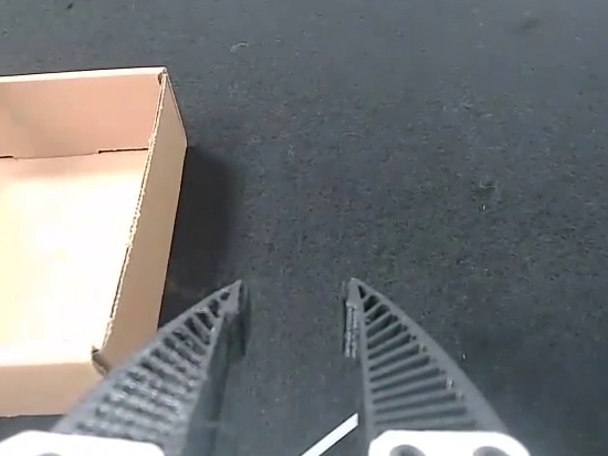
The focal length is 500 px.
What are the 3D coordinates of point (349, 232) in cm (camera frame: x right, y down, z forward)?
(2.6, 0.3, 28.5)

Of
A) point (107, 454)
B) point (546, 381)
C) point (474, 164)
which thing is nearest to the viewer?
point (107, 454)

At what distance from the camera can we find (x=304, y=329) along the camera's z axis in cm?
25.4

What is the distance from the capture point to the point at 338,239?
0.928ft

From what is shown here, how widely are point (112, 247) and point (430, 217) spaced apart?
0.189 metres

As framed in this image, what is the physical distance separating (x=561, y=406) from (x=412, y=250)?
0.097 metres

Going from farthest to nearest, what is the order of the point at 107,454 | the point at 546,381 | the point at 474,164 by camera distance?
the point at 474,164
the point at 546,381
the point at 107,454

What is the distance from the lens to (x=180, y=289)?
0.884 ft

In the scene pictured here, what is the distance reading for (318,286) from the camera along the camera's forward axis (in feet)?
0.875

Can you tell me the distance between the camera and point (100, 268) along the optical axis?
0.292 metres

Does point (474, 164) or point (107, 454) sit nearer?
point (107, 454)

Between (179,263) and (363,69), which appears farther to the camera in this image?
(363,69)

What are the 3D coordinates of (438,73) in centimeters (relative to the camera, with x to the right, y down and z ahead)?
(9.6, -11.1, 36.2)

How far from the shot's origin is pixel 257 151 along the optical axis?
12.84 inches

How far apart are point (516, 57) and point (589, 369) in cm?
23.1

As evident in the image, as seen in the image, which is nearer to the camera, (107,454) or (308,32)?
(107,454)

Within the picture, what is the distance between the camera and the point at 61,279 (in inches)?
11.41

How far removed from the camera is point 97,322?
0.892 ft

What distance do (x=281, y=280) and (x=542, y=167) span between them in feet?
0.563

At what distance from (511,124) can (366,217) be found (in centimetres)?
12.2

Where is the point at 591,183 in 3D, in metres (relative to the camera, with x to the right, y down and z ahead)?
(0.167, -0.026, 0.298)

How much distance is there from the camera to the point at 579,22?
15.16 inches

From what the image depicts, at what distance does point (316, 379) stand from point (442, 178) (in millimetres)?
142
